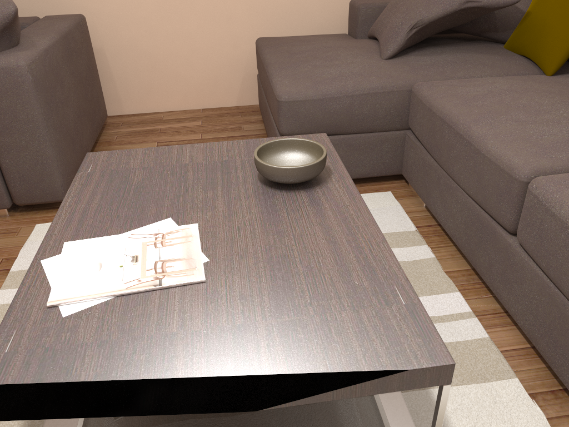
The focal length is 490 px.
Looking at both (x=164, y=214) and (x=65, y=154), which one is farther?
(x=65, y=154)

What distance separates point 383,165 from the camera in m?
2.58

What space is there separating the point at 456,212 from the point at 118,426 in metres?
1.49

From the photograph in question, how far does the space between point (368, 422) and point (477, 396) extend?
0.54 m

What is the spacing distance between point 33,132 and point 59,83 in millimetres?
382

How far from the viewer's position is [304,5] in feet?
11.5

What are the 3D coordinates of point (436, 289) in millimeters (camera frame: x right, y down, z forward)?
(583, 291, 1891)

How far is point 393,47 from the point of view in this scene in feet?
8.40

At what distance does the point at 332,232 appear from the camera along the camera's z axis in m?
1.25

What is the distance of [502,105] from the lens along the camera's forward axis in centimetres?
196

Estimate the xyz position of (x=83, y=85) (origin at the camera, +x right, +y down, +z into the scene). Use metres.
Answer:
(-1.20, -0.76, 2.93)

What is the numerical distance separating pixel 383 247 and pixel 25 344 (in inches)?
31.2

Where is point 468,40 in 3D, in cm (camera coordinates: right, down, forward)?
(109, -103, 293)

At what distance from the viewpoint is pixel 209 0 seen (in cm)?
341

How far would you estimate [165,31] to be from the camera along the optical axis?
347cm

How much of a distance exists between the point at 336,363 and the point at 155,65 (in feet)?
10.4

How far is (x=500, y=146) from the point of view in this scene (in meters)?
1.69

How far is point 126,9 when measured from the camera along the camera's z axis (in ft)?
11.1

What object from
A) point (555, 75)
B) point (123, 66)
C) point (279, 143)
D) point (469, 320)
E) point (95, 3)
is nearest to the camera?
point (279, 143)

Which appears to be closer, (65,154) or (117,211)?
(117,211)

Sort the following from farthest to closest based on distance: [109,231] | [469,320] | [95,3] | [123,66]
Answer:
[123,66]
[95,3]
[469,320]
[109,231]

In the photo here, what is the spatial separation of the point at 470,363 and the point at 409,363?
820 mm

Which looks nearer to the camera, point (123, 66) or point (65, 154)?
point (65, 154)
